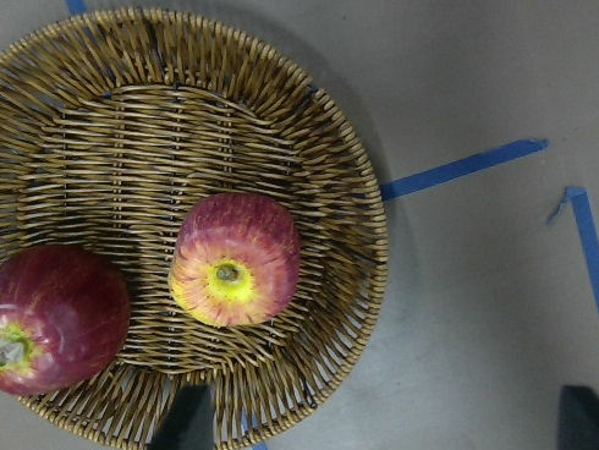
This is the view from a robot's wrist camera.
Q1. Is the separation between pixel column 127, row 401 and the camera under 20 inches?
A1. yep

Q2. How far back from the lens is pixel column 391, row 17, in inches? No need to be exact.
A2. 12 inches

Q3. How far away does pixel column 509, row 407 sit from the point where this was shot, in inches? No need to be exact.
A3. 14 inches

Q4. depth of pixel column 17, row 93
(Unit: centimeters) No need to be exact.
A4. 32 centimeters

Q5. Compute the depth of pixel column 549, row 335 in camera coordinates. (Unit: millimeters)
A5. 349 millimeters

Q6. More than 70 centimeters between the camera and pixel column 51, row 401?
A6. nope

